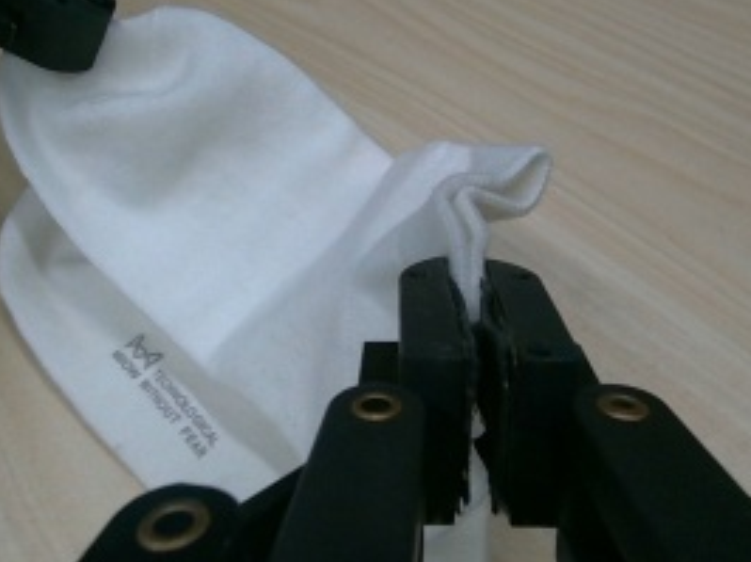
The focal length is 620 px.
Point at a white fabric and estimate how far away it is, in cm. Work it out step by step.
Position in the image: (218, 224)
Edges: (132, 468), (296, 68)
Apparent size = √((296 − 132)² + (468 − 68)²) = 432 px
Physical size ≈ 12.1 cm
Distance from the camera = focal length × physical size ÷ apparent size = 620 × 12.1 ÷ 432 = 17.4 cm
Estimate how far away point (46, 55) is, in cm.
16.1
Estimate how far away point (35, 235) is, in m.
0.196
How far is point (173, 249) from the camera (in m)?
0.177
